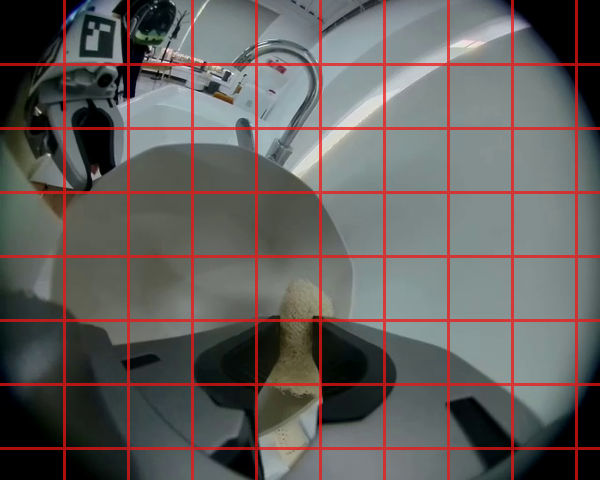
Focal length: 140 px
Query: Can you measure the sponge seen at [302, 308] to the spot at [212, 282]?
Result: 12.6 cm
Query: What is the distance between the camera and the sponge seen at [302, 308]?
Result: 11.7 cm
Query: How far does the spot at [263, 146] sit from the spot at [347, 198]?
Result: 34.1 cm
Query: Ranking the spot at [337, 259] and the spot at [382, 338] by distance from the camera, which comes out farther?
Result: the spot at [337, 259]
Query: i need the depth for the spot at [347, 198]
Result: 35.3 cm
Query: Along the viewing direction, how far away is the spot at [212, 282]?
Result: 16.7 cm
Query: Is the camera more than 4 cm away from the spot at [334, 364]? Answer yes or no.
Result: yes
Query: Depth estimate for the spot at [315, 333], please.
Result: 10.1 cm
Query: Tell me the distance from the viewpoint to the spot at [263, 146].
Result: 43.1 cm
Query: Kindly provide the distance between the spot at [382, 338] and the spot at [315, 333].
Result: 5.4 cm
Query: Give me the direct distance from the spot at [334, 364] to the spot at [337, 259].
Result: 11.4 cm
